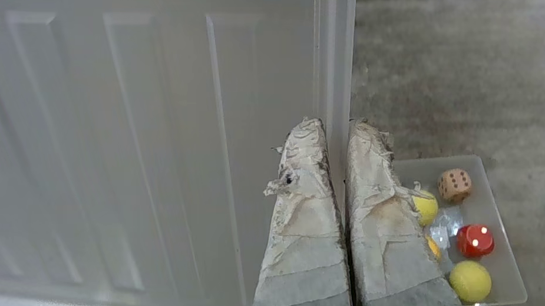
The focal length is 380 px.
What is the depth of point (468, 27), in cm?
99.1
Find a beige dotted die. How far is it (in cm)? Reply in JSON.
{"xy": [454, 184], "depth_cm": 70.9}
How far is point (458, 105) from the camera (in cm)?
86.6
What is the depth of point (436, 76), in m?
0.910
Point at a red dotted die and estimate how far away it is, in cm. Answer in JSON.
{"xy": [475, 240], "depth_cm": 65.8}
